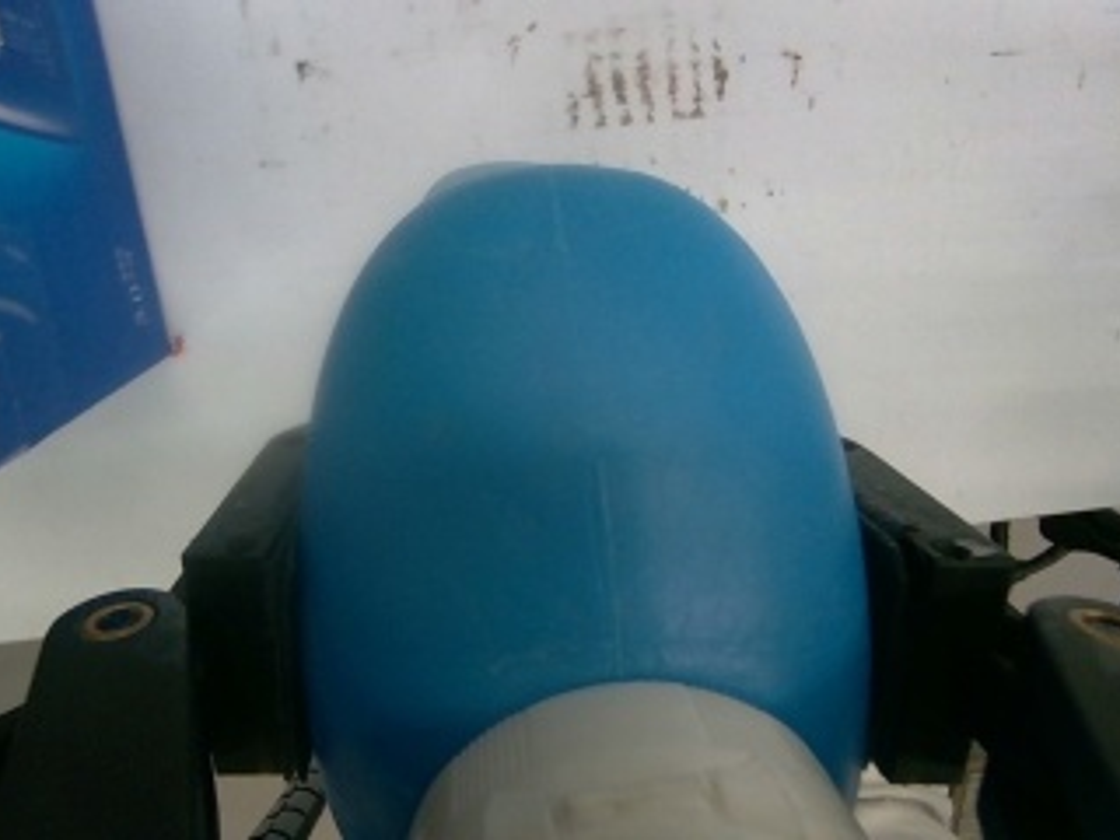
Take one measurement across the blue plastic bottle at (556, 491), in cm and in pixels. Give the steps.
True size ~ 5.6 cm
Endpoints: (304, 517), (840, 463)
Apparent size = sqrt((840 - 304)**2 + (517 - 463)**2) = 539 px
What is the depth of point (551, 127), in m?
0.34
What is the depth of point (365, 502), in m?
0.07
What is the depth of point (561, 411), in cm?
7.1
